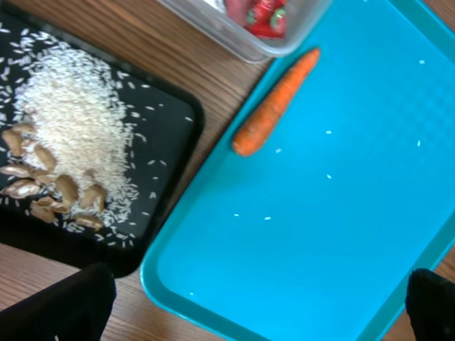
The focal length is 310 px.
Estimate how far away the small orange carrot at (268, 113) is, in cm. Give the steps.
Actual size: about 13.0 cm
Edge pixels: (238, 153), (318, 48)
Size in the image = sqrt((318 - 238)^2 + (153 - 48)^2) = 132 px
Depth = focal length * actual size / size in the image = 310 * 13.0 / 132 = 30.5 cm
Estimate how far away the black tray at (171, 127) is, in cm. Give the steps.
Actual size: about 19.0 cm
Edge pixels: (19, 247), (87, 43)
Size in the image = sqrt((87 - 19)^2 + (247 - 43)^2) = 215 px
Depth = focal length * actual size / size in the image = 310 * 19.0 / 215 = 27.4 cm
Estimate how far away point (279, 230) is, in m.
0.343
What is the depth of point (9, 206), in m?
0.290
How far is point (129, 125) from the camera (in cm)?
29.5
